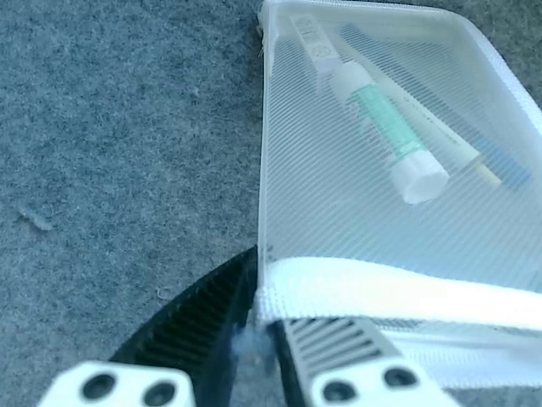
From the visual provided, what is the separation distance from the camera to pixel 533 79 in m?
0.235

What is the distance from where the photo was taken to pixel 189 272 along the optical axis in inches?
9.67

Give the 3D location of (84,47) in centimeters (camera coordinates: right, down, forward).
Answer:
(-11.9, -9.9, 24.4)

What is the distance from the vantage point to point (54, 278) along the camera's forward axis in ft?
0.812

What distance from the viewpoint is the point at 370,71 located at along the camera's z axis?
0.219 meters

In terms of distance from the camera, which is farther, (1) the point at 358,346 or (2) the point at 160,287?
(2) the point at 160,287

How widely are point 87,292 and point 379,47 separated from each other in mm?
236

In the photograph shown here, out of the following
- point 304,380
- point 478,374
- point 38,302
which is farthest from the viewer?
point 38,302

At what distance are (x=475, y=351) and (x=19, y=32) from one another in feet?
0.986

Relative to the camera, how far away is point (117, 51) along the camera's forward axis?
0.797 ft

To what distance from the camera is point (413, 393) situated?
7.0 cm

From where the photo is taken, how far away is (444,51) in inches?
8.92

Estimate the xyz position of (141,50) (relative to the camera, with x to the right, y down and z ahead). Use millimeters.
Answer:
(-83, -97, 242)

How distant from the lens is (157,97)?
0.799 feet

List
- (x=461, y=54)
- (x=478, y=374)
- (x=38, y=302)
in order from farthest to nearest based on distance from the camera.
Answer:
(x=38, y=302), (x=461, y=54), (x=478, y=374)

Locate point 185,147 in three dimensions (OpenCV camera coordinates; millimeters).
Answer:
(-55, -36, 244)

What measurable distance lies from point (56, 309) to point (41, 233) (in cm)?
5.0

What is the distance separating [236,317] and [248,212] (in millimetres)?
142

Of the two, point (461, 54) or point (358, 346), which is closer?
point (358, 346)

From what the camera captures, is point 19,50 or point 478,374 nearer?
point 478,374

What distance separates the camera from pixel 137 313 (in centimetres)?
24.7

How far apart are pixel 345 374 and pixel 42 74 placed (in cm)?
26.2

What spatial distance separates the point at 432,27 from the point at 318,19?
6.8 cm
